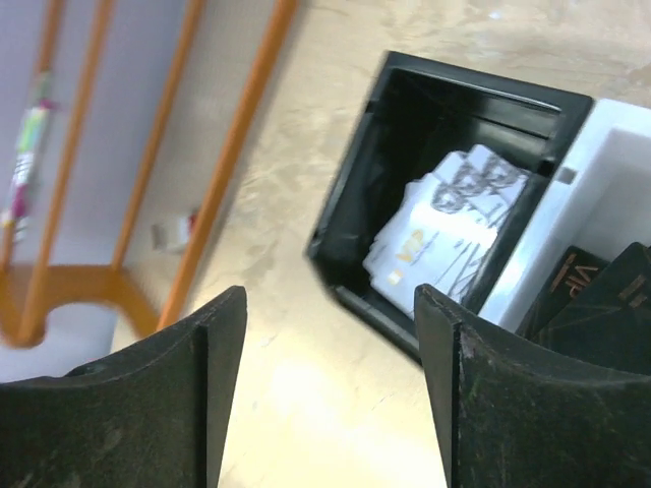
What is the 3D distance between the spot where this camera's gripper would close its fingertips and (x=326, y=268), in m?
0.14

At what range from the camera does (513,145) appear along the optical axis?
26.5 cm

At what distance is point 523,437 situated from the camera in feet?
0.21

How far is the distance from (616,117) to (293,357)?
12.52 inches

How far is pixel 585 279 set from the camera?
21.8 cm

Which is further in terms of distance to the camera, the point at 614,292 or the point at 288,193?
the point at 288,193

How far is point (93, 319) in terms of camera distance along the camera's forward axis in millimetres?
653

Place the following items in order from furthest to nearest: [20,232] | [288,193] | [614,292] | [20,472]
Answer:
[20,232] → [288,193] → [614,292] → [20,472]

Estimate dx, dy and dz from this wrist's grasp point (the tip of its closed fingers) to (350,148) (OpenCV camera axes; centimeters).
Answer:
(1.3, -8.0, 10.4)

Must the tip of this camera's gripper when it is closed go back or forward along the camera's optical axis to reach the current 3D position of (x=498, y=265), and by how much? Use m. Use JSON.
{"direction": "forward", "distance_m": 0.045}

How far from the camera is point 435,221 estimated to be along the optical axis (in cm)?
27.1

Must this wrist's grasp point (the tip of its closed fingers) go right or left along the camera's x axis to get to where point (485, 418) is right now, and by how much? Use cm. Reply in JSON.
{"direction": "right", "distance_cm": 3.2}

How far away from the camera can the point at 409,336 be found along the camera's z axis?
0.27 m

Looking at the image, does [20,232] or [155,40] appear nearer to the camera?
[20,232]

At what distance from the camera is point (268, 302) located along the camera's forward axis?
0.42m

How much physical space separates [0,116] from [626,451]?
630mm

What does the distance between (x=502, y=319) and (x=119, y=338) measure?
24.61 inches

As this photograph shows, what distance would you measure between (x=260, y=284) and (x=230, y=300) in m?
0.30

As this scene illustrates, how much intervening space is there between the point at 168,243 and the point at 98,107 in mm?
201

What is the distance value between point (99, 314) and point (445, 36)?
64.9 centimetres

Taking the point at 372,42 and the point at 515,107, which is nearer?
the point at 515,107

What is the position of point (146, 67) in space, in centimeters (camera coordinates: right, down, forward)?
(-25.2, -24.7, 53.8)

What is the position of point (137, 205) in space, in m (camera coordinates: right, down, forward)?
(-0.279, -0.063, 0.571)

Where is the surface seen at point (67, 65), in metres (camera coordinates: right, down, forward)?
(-0.276, -0.192, 0.411)

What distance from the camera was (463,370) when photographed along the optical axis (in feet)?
0.31

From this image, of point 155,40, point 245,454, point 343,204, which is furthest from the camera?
point 155,40

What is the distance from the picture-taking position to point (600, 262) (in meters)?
0.21
